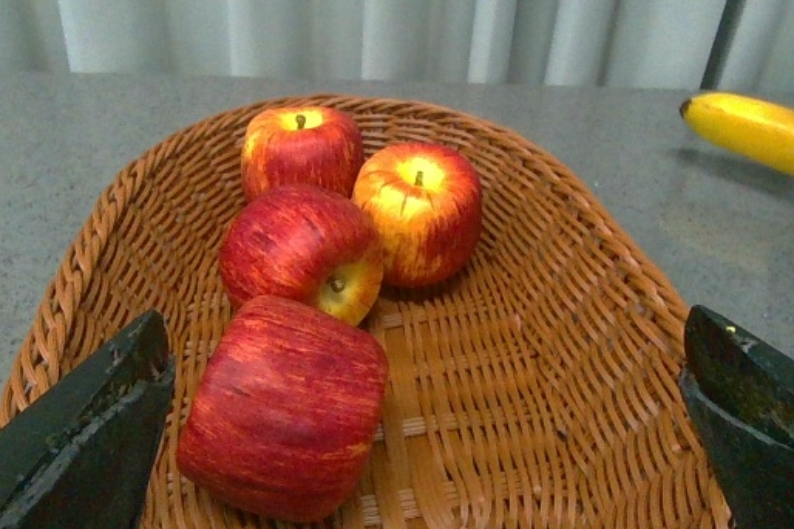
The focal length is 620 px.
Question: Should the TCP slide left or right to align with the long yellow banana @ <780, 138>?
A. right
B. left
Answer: A. right

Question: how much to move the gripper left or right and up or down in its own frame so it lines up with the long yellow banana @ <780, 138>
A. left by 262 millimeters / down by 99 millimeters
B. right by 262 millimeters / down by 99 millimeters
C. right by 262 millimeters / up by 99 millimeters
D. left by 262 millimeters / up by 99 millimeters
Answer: B. right by 262 millimeters / down by 99 millimeters

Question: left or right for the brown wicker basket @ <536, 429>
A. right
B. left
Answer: A. right

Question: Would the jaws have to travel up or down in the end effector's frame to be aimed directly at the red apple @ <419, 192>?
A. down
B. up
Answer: A. down

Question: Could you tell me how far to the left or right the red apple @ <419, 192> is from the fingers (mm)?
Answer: Right by 20 millimeters.

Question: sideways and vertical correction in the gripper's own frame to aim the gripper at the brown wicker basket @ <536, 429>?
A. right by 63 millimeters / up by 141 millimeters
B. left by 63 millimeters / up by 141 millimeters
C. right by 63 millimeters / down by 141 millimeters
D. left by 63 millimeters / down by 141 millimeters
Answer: C. right by 63 millimeters / down by 141 millimeters

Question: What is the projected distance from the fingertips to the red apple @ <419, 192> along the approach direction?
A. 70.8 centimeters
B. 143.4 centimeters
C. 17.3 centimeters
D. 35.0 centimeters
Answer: C. 17.3 centimeters

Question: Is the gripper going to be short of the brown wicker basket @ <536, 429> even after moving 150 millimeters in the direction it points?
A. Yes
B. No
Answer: B. No

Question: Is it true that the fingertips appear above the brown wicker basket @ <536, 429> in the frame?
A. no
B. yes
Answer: B. yes

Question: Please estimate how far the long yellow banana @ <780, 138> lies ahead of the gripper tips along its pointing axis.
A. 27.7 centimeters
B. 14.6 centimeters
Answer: A. 27.7 centimeters

